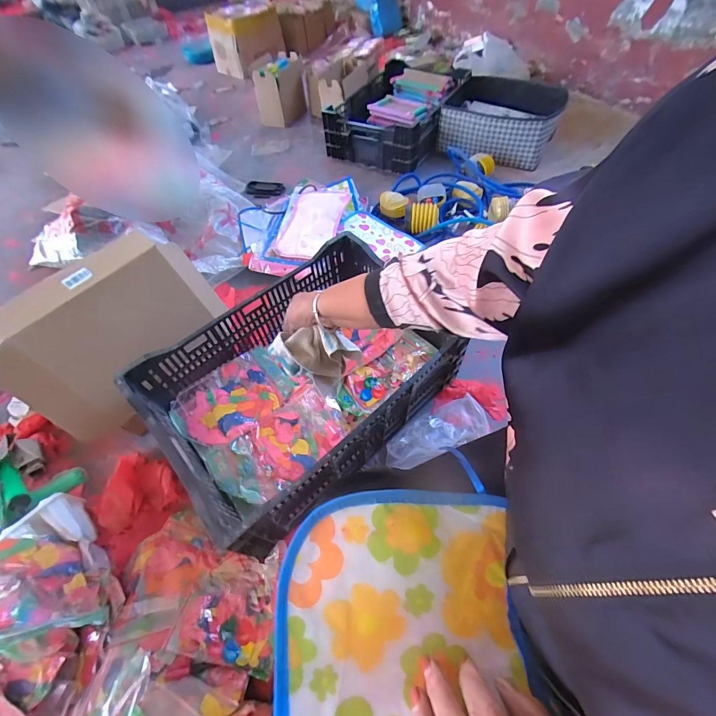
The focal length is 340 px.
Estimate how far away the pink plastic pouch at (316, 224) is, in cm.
113.4
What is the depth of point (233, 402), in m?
0.764
